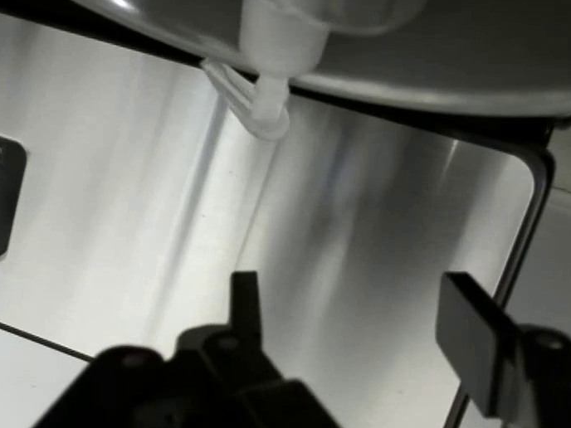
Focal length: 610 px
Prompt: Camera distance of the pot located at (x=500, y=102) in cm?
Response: about 17.7 centimeters

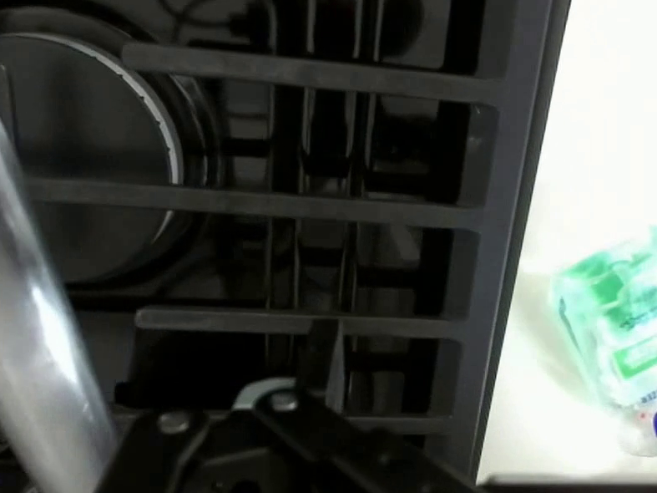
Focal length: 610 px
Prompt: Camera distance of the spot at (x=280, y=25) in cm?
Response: about 26.6 centimeters

